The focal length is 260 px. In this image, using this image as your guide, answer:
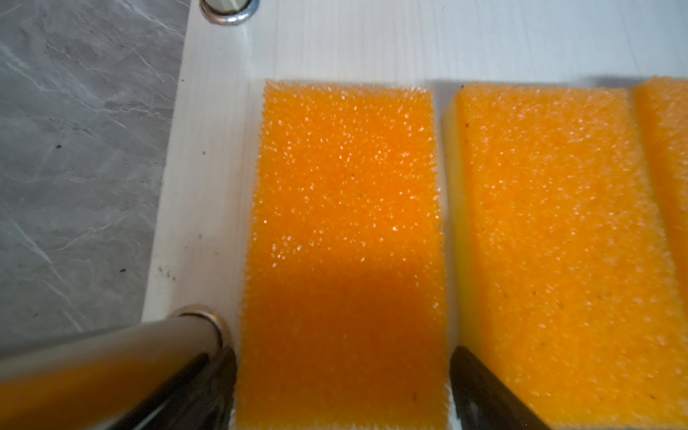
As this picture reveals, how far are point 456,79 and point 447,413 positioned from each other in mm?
133

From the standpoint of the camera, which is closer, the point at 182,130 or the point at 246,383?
the point at 246,383

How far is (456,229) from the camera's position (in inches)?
4.04

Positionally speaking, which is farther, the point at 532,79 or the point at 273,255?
the point at 532,79

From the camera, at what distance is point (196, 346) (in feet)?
0.28

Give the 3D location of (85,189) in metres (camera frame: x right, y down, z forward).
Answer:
(-0.180, -0.017, 0.180)

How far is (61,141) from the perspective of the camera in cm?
18.7

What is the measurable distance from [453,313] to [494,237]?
0.104ft

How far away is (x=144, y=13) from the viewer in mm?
214

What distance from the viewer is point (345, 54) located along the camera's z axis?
0.13 metres

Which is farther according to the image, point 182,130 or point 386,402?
point 182,130

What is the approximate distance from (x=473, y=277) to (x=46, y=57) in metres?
0.33

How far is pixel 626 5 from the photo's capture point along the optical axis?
0.14 meters

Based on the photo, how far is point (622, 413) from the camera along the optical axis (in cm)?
8.1

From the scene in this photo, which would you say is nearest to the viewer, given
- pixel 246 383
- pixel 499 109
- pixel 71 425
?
pixel 71 425

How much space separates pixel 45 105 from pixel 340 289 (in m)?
0.27

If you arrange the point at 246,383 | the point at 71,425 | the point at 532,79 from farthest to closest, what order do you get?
the point at 532,79 > the point at 246,383 > the point at 71,425

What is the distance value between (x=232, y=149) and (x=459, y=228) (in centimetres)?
10.2

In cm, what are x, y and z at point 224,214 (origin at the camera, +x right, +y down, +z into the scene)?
(-5.1, 0.0, 11.1)

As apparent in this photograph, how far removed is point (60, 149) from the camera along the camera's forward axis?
0.19 meters

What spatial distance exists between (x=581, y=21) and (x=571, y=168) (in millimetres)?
100

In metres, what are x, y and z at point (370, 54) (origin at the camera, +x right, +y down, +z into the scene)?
(0.013, -0.076, 0.131)

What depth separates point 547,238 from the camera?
9.1 centimetres
